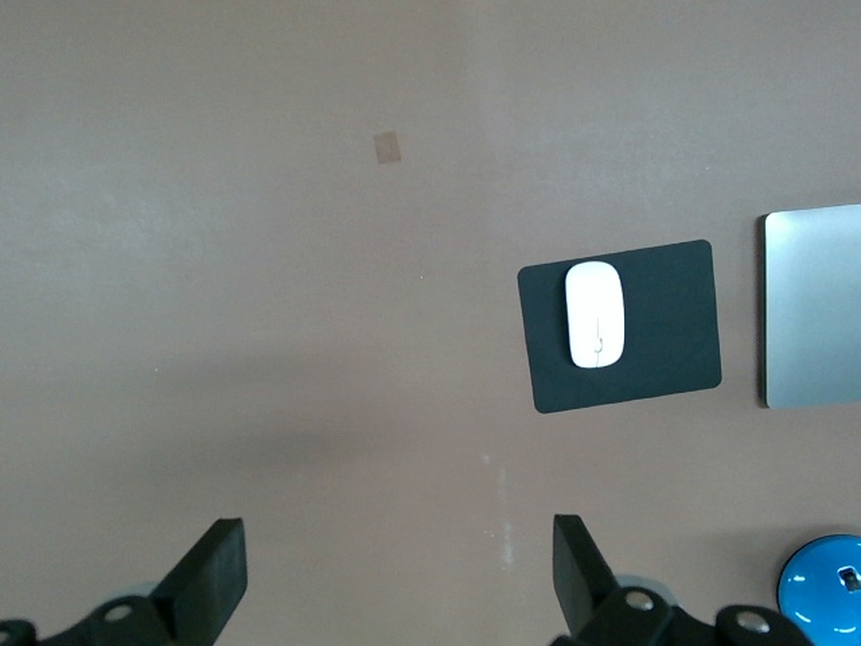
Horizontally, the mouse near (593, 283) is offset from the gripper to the right.
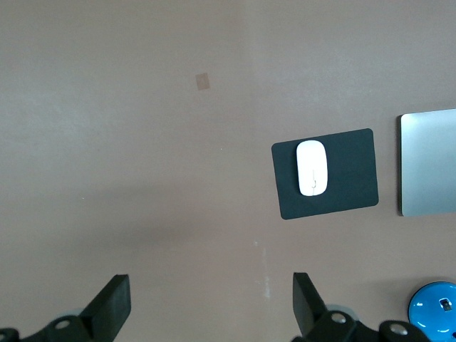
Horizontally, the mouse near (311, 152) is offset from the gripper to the right.
